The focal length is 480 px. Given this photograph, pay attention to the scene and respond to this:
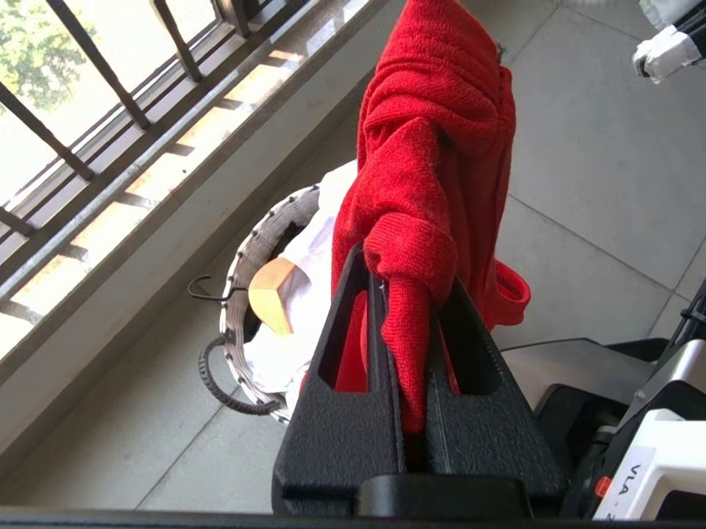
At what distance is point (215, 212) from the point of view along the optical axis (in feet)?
3.26

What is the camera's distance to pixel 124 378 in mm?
996

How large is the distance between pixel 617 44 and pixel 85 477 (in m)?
1.60

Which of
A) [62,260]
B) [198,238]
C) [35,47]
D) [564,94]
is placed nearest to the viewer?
[35,47]

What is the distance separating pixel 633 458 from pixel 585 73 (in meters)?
1.06

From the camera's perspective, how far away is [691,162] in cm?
110.0

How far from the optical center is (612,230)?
3.441 ft

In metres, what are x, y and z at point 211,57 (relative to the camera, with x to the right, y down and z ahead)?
(-0.261, -0.381, 0.882)

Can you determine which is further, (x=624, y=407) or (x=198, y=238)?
(x=198, y=238)

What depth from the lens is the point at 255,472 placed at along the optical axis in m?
0.91

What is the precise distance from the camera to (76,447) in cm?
94.8

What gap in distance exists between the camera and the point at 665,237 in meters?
1.04

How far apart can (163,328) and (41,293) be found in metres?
0.29

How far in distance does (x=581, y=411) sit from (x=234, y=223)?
0.78 meters

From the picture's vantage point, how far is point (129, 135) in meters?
0.82

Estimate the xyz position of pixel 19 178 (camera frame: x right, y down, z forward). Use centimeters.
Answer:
(-52.1, -13.5, 74.1)

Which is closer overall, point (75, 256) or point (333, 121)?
point (75, 256)
